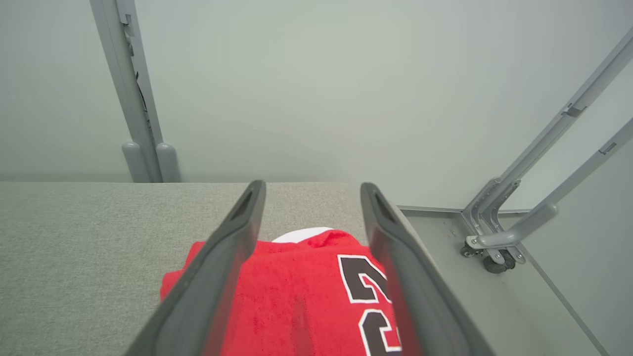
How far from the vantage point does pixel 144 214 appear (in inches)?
10.80

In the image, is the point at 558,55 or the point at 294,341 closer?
the point at 294,341

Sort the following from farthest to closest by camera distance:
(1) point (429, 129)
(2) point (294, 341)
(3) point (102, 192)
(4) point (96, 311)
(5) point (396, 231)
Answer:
(1) point (429, 129) → (3) point (102, 192) → (4) point (96, 311) → (2) point (294, 341) → (5) point (396, 231)

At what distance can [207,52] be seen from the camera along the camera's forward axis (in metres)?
0.439

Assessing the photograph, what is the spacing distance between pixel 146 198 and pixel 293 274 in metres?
0.224

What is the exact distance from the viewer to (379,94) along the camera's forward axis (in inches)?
21.44

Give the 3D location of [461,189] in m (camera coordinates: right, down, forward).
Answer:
(0.485, 0.048, 0.796)

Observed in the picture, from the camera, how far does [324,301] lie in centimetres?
18.6

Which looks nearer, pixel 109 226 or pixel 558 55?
pixel 109 226

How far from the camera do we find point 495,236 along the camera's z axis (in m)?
0.727

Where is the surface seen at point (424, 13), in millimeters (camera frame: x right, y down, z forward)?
(205, -304, 444)

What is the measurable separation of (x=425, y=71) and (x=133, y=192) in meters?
0.573

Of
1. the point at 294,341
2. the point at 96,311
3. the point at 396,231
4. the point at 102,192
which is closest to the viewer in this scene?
the point at 396,231

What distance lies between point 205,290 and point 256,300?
5.31 inches

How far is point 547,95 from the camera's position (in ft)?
1.939

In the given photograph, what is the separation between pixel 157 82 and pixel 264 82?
0.205m

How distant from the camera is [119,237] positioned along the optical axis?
24.3cm

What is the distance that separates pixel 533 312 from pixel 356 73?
2.536 ft

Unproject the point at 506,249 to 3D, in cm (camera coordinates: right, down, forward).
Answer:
(58.8, 23.1, 72.5)

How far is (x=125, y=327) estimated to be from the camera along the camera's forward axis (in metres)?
0.185

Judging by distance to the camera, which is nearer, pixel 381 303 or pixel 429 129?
pixel 381 303

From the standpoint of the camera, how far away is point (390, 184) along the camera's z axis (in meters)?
0.743

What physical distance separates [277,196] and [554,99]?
76.0cm
